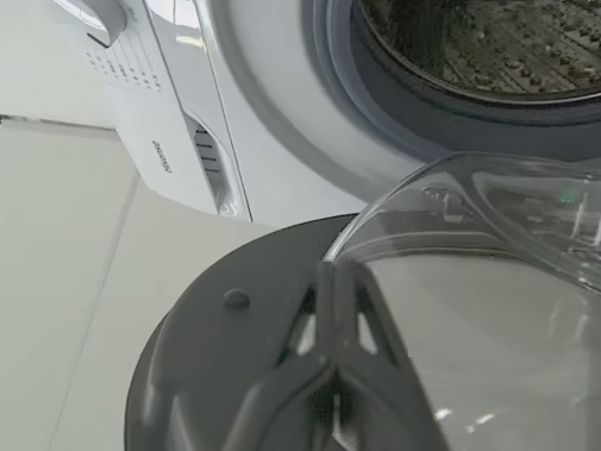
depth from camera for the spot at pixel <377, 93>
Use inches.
20.3
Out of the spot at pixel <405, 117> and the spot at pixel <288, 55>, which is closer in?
spot at pixel <288, 55>
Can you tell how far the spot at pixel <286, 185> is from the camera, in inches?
22.7
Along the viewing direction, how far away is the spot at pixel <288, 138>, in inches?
21.0
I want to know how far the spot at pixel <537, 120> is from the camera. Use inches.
22.0
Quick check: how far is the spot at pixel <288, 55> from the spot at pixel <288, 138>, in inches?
3.8
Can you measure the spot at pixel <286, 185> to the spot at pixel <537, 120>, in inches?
9.8
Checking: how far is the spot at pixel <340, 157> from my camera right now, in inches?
22.1
